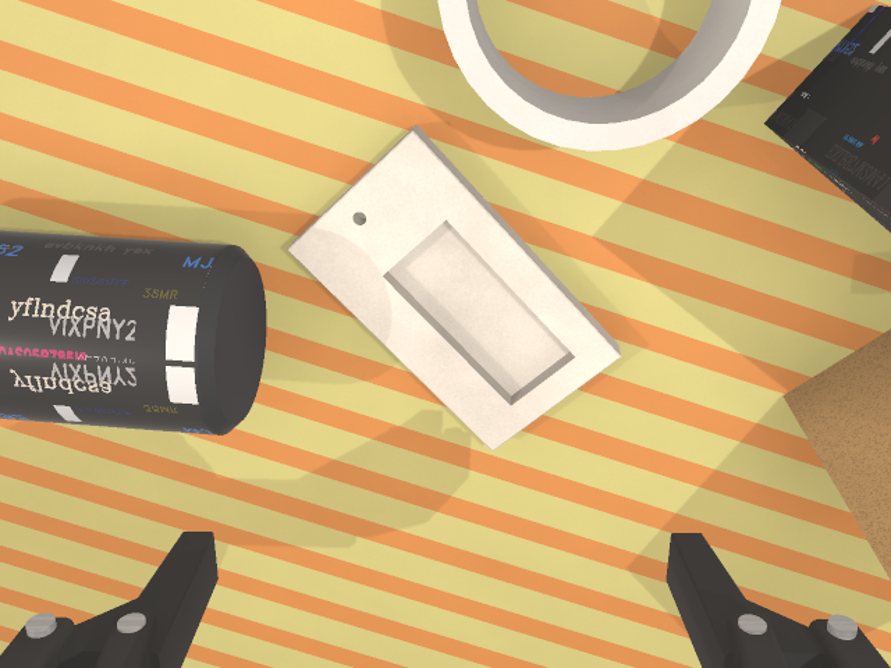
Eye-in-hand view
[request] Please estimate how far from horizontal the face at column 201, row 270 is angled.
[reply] 67 deg.
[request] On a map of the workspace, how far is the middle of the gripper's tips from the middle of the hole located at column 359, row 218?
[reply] 5.0 centimetres.
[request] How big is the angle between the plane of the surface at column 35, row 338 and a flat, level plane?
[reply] 19 deg.
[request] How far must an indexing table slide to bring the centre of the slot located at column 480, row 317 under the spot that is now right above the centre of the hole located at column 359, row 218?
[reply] 5.6 centimetres.
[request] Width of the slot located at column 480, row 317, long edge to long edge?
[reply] 3.2 centimetres.
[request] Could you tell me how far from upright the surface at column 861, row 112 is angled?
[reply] 0 deg.
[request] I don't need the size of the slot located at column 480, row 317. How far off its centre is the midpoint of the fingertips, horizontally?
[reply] 0.8 centimetres.
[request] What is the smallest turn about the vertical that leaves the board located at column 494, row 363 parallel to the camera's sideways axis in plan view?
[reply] 47 deg.
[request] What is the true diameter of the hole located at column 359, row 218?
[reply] 0.5 centimetres.
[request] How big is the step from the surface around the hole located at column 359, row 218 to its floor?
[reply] 0.9 centimetres.
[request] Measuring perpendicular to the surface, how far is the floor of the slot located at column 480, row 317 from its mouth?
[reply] 0.8 centimetres.
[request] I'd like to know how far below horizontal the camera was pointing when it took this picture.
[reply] 65 deg.
